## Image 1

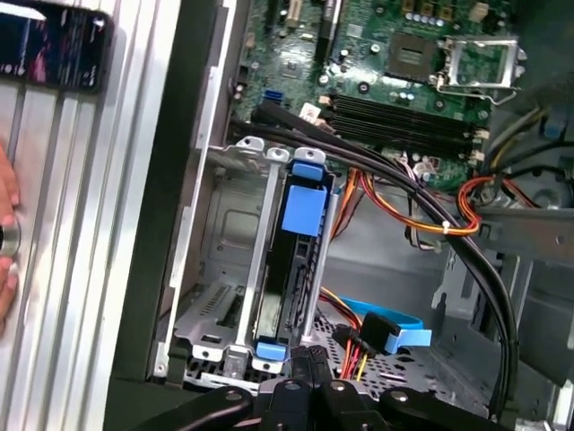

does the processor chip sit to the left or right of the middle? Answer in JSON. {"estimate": "right"}
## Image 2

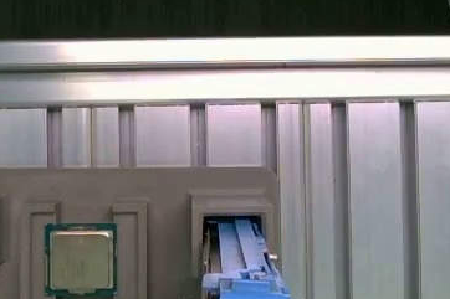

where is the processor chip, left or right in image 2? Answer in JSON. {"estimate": "left"}
